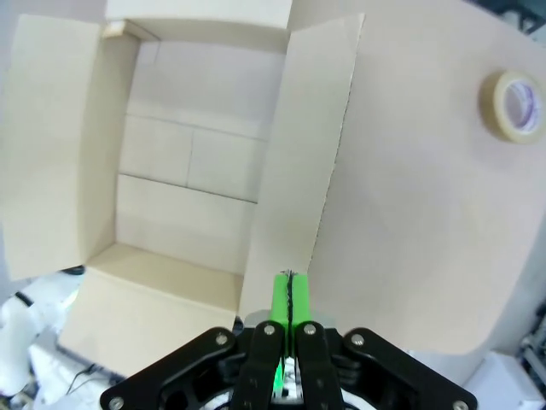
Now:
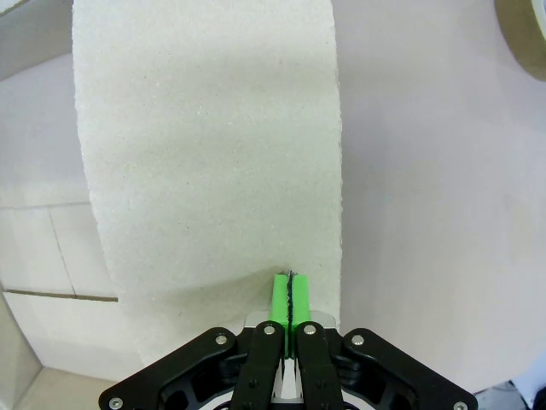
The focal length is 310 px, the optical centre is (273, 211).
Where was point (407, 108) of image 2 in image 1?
[409, 135]
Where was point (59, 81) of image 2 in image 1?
[231, 60]
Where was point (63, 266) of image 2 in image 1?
[188, 166]
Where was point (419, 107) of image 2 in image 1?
[415, 135]
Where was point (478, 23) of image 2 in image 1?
[463, 99]
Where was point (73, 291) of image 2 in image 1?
[186, 184]
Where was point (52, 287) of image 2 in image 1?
[170, 178]
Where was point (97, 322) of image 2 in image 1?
[194, 208]
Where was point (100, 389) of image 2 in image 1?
[166, 261]
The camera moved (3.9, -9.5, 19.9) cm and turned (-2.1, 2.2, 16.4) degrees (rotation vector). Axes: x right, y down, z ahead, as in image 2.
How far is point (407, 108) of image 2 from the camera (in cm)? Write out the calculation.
In image 1: (409, 135)
Lens distortion: too large to triangulate
Estimated depth ≈ 20.5 cm
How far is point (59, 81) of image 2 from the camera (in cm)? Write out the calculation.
In image 1: (231, 60)
Lens distortion: too large to triangulate
Estimated depth ≈ 19.2 cm
